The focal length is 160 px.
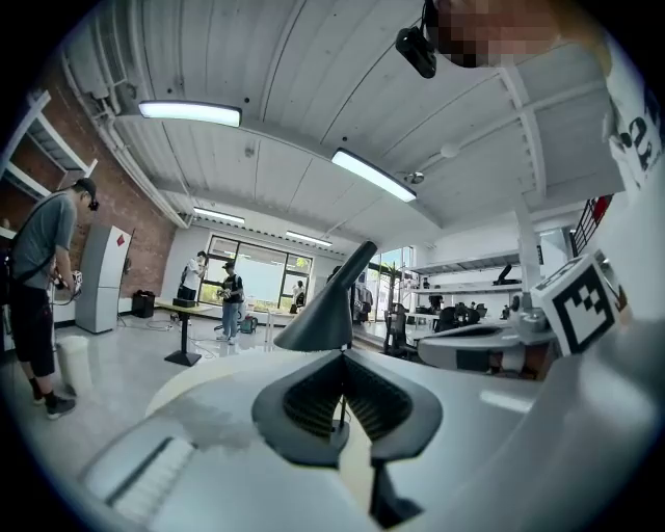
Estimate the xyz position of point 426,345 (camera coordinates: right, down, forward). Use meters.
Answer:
(0.102, 0.087, 0.151)

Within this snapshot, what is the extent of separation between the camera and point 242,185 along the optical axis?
2366mm

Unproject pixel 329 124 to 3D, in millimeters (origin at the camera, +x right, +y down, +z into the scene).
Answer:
(-59, -1499, 1286)

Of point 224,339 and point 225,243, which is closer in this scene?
point 224,339

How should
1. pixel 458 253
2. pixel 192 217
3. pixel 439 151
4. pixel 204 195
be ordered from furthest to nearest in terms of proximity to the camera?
pixel 458 253 → pixel 192 217 → pixel 204 195 → pixel 439 151

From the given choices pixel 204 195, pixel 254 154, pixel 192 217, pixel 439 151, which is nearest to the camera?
pixel 439 151

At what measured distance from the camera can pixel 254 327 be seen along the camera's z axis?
11.146ft

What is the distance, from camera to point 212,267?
3.943 m

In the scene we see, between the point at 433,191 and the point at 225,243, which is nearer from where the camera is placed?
the point at 433,191

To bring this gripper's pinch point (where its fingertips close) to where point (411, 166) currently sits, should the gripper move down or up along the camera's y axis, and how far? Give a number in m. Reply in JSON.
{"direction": "up", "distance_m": 1.343}

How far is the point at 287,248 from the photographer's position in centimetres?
491.1

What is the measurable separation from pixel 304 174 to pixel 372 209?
4.449ft

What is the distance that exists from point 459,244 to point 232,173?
7843 mm

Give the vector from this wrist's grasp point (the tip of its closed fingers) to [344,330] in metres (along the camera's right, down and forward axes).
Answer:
(0.009, 0.065, 0.174)

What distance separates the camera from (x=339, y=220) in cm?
335.0

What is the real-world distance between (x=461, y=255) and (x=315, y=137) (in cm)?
690.5

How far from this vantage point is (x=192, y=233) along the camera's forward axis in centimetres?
362.3

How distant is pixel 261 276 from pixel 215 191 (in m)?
2.730

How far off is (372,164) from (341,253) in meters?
3.850

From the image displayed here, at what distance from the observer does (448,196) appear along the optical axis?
2.010m

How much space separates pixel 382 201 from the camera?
97.53 inches

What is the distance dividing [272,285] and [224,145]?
3.876m

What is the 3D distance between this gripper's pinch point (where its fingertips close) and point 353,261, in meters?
0.259

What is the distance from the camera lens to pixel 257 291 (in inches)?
175.49

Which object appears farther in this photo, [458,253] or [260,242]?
[458,253]

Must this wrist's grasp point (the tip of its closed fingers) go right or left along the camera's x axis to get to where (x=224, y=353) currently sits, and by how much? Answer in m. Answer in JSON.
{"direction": "left", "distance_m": 1.738}

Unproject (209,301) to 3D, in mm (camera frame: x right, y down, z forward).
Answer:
(-3707, 986, 3833)
